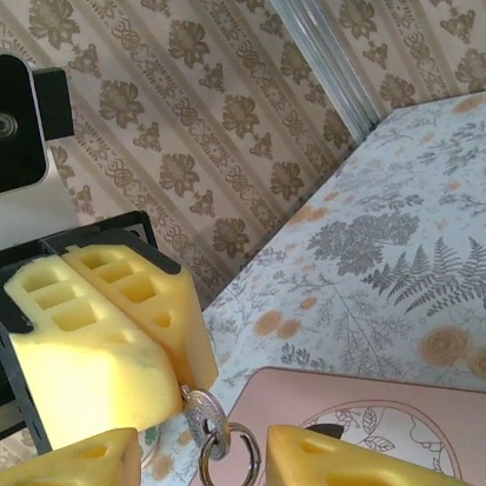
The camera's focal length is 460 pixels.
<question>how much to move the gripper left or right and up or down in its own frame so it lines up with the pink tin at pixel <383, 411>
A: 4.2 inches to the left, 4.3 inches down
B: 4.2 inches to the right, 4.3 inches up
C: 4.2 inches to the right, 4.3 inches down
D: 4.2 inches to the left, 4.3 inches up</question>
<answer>C: 4.2 inches to the right, 4.3 inches down</answer>
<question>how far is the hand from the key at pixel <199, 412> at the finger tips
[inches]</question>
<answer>0.3 inches</answer>
